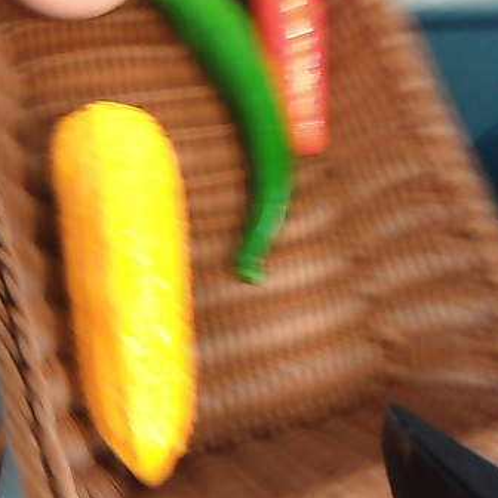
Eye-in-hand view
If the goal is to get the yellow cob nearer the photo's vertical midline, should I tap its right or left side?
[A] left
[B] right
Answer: [A]
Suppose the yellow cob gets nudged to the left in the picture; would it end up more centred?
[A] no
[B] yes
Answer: [A]
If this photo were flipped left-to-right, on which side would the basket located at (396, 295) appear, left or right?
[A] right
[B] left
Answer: [B]
